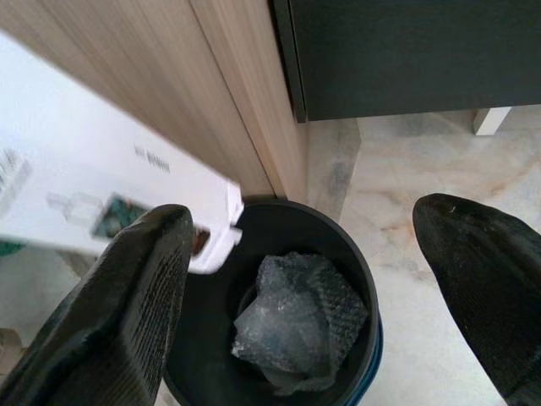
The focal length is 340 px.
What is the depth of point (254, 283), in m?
0.61
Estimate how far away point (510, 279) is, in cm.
6.4
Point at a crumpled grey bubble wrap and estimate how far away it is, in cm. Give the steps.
Location: (299, 317)
Endpoints: (252, 301), (348, 351)
Size in the image = sqrt((348 - 252)^2 + (351 - 301)^2) = 108 px
Physical size ≈ 18.2 cm
Distance = focal length * physical size / size in the image = 340 * 18.2 / 108 = 57.3 cm
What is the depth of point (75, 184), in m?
0.22
